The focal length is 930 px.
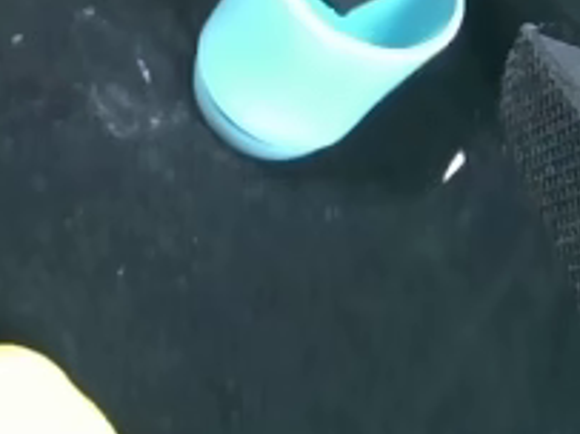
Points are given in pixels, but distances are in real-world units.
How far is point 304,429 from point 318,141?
112 millimetres

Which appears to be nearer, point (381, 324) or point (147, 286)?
point (147, 286)

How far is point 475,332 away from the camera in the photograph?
407 mm

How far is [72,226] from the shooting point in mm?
345

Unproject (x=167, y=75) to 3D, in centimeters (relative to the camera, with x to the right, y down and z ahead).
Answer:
(-5.3, -6.1, 39.5)

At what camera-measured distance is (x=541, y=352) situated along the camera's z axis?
1.372 ft

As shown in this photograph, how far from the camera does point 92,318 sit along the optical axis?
0.33m

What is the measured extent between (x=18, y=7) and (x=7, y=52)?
0.03 metres

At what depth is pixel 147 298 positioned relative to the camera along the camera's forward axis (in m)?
0.35

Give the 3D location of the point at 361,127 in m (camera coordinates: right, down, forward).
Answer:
(0.030, -0.041, 0.432)

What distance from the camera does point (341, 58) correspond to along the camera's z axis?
0.33 m

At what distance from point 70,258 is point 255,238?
79 millimetres

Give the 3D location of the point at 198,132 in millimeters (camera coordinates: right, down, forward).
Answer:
(-39, -35, 390)

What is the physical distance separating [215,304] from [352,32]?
0.12m

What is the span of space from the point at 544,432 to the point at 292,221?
0.13m

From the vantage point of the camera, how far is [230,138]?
39.1 centimetres

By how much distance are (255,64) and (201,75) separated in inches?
1.69

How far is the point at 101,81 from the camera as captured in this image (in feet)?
1.24

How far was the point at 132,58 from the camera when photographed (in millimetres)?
391
